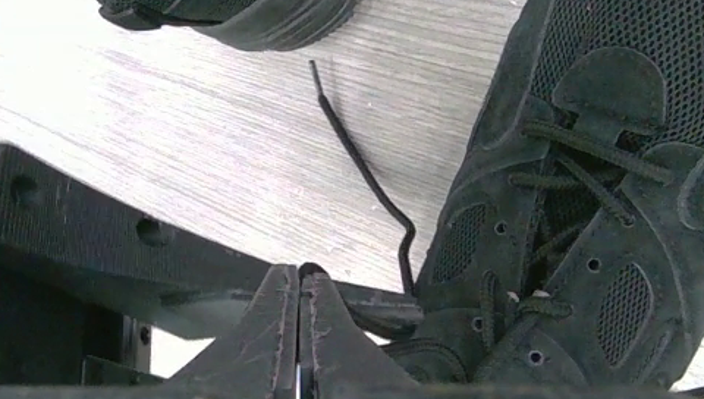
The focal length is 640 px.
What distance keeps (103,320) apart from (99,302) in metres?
0.012

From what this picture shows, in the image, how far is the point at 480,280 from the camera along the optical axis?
19.5 cm

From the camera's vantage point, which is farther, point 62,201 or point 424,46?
point 424,46

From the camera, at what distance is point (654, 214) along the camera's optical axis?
179 millimetres

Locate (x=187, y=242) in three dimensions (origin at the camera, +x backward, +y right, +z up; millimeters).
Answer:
(-154, -41, -11)

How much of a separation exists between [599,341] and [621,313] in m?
0.010

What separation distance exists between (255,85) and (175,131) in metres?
0.069

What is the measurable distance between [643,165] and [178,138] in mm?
269

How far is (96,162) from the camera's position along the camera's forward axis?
417 millimetres

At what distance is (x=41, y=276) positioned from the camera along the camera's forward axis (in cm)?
13.8

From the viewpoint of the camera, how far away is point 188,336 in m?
0.178

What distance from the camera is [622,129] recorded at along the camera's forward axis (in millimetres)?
181

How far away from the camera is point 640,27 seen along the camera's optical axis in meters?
0.176

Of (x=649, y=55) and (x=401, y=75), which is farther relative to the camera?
(x=401, y=75)

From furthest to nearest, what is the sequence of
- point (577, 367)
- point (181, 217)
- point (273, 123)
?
1. point (181, 217)
2. point (273, 123)
3. point (577, 367)

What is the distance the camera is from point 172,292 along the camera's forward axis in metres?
0.150

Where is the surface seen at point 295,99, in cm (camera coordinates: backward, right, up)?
(-32.1, -2.9, 5.1)

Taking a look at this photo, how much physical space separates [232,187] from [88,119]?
0.129 metres

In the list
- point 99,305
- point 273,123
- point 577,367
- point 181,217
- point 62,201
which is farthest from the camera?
point 181,217

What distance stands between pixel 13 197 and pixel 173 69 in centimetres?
25.0

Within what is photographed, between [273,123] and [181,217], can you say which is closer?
[273,123]

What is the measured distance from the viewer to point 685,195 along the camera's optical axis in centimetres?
17.8

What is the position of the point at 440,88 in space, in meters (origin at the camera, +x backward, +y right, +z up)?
(-0.281, 0.038, 0.048)
